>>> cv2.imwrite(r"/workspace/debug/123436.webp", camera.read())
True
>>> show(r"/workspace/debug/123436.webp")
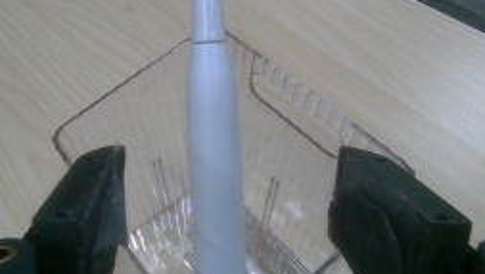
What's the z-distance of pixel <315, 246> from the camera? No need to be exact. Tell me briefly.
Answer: It's about 23 centimetres away.
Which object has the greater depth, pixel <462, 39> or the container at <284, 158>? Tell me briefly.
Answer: I'd go with pixel <462, 39>.
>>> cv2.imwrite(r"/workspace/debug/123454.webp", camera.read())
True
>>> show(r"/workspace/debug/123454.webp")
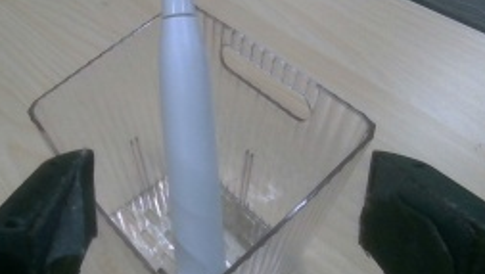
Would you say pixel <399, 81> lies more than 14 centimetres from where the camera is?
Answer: Yes.
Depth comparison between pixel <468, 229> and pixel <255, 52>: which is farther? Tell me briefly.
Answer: Farther: pixel <255, 52>
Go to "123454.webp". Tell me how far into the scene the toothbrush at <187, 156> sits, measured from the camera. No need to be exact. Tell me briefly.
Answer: Around 18 centimetres.
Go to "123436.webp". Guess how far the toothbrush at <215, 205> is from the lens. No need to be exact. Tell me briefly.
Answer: 17 centimetres.
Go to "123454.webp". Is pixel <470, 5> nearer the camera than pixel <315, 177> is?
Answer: No.
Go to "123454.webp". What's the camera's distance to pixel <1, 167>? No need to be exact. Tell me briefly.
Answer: I'd estimate 26 centimetres.
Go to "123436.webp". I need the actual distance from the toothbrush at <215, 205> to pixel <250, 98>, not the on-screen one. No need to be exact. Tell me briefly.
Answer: Roughly 5 centimetres in a straight line.
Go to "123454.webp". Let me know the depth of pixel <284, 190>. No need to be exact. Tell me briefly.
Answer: The camera is 22 centimetres from pixel <284, 190>.
